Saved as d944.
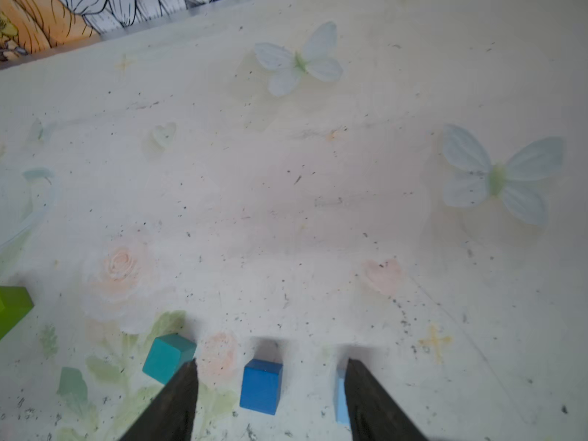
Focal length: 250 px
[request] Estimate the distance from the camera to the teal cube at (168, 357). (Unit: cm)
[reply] 20.7
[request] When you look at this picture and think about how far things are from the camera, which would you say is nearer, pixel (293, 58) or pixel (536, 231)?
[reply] pixel (536, 231)
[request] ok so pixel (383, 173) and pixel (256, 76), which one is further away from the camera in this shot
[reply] pixel (256, 76)
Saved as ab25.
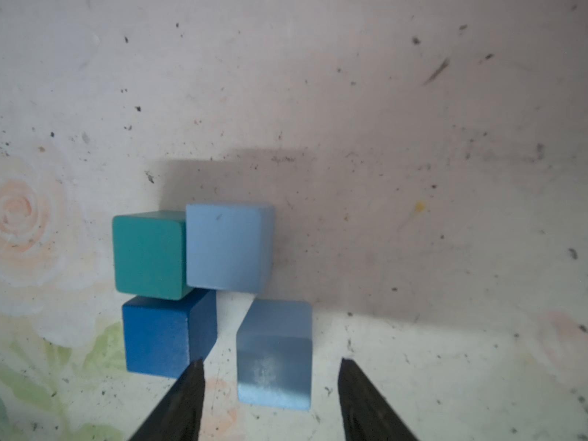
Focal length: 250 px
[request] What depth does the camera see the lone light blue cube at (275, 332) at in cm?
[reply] 9.3
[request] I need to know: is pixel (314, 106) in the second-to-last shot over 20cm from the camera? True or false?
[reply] True
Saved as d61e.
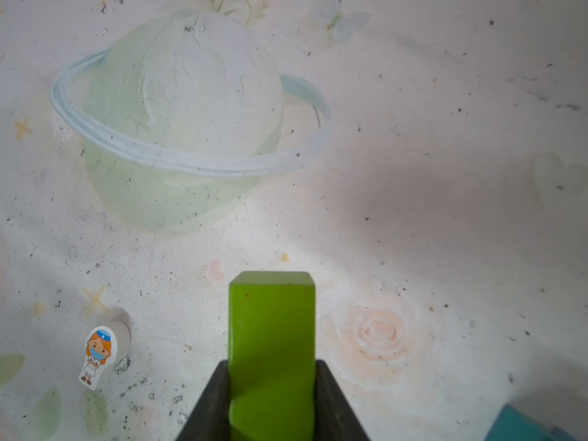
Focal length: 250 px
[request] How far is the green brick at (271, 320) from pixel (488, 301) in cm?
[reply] 17.8
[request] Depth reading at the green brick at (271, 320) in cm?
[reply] 8.0
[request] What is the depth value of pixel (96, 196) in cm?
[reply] 21.7
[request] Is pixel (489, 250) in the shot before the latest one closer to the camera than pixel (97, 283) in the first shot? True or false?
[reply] True
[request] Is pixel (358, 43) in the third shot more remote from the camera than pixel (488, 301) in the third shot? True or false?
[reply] True
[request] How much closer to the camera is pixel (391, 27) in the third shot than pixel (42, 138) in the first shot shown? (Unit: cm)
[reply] 11.2
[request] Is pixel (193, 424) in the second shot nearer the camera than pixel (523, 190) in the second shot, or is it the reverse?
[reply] pixel (193, 424) in the second shot
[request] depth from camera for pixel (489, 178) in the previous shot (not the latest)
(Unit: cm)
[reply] 11.0
